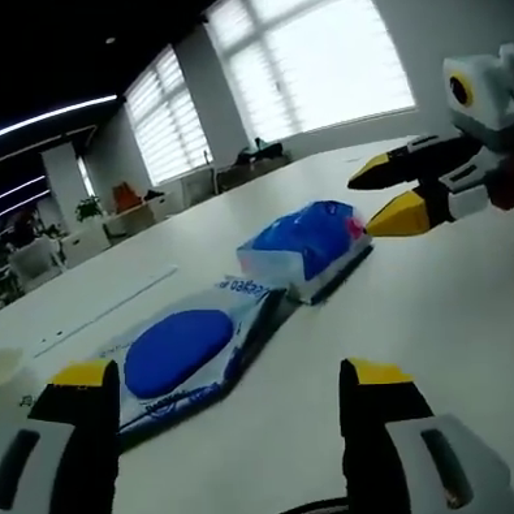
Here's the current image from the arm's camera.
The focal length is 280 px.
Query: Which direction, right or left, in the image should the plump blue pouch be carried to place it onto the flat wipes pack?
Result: Left
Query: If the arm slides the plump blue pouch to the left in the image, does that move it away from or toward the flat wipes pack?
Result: Toward
